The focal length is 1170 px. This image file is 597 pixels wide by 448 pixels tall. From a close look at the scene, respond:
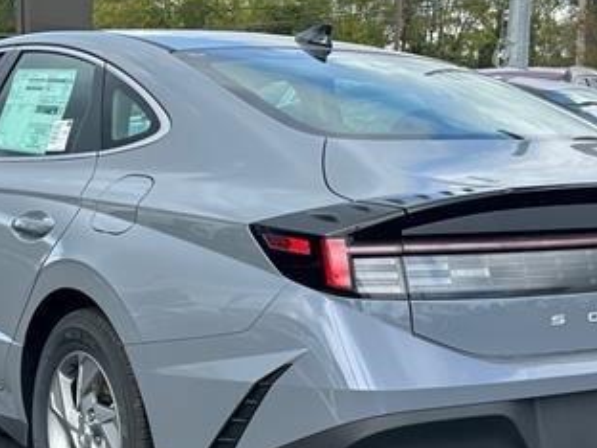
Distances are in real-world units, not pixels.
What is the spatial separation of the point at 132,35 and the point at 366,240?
5.30ft

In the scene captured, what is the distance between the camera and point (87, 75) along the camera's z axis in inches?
156

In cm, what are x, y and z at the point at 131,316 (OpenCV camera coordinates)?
(-47, 26, 327)

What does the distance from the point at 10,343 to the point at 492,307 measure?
1.81 meters

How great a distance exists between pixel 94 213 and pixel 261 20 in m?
68.8

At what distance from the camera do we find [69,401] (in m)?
3.66

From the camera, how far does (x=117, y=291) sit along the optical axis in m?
3.33

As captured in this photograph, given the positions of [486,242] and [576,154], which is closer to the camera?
[486,242]

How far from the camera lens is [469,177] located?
119 inches

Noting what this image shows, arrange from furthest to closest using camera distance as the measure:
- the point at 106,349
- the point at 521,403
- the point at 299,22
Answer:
the point at 299,22 > the point at 106,349 > the point at 521,403

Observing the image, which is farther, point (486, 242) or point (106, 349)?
point (106, 349)

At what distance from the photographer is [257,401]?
293 centimetres

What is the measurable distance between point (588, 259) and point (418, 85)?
1.20 m

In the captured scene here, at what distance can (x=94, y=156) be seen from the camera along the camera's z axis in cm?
371

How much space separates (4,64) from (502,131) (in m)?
1.94

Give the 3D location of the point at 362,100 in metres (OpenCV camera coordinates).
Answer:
(0.20, -0.39, 3.69)

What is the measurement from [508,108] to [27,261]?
1.69 metres

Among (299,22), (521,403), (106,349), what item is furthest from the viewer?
(299,22)

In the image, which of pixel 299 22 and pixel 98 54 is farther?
pixel 299 22

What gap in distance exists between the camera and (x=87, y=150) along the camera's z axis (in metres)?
3.78

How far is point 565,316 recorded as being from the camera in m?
2.94

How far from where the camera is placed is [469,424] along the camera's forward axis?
9.12 ft

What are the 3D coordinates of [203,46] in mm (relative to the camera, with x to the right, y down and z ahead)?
(-320, -595, 3957)
